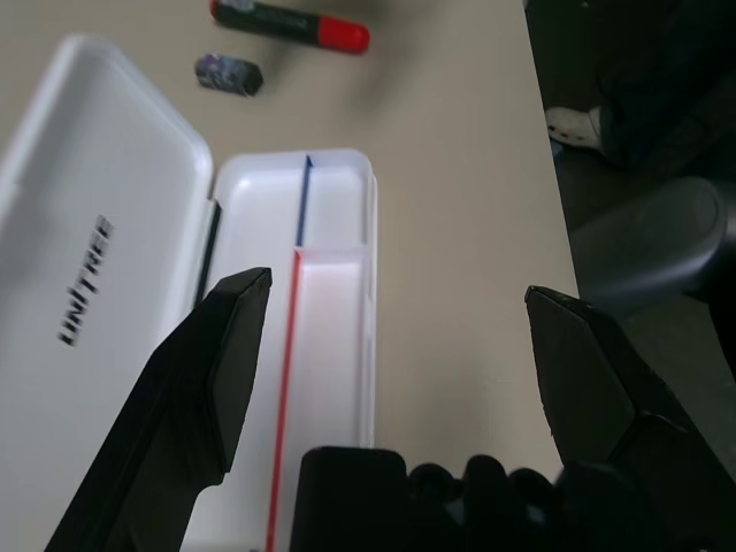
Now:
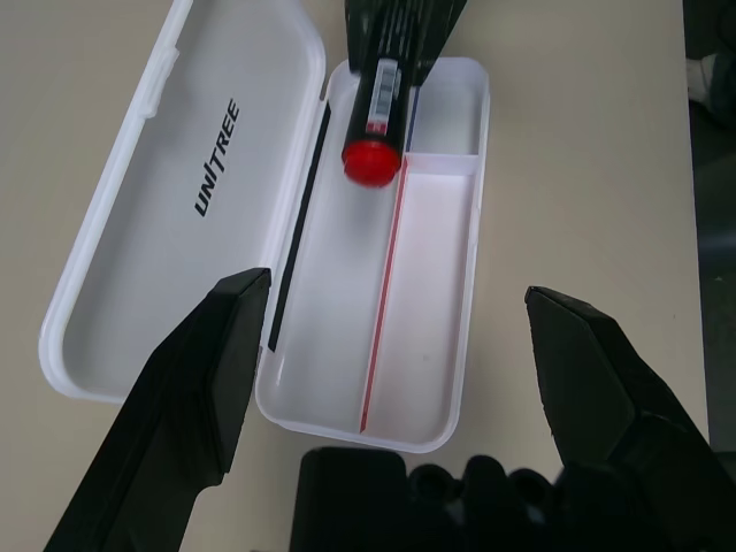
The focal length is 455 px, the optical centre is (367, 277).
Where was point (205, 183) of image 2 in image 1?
[71, 309]
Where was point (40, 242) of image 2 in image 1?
out of view
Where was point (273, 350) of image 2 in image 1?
hidden
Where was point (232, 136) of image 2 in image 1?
[106, 254]
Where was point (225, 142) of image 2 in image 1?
[96, 261]
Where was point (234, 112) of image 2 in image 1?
[104, 228]
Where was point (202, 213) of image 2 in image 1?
[70, 342]
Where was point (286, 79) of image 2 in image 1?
[168, 186]
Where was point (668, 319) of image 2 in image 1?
hidden
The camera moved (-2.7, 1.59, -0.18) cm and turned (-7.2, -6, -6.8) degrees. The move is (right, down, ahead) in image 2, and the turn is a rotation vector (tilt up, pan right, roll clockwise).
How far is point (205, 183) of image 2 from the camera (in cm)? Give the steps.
In image 1: (71, 309)
Lens distortion: small
With the camera's turn undone = (71, 309) rotated by (7.2, 6, 6.8) degrees = (135, 221)
Disparity in x = 135 − 205 = -70 px
Pixels from centre = 135 − 367 = -232 px
Depth = (focal length × move right − pixels from centre × move ahead) ÷ disparity = (455 × (-2.7) − (-232) × (-0.18)) ÷ (-70) = (-1228.5 − 41.76) ÷ (-70) = -1270.26 ÷ (-70) = 18.1 cm
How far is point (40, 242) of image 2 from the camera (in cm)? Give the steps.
In image 1: out of view, so can't triangulate
Estimated depth ≈ 25.7 cm
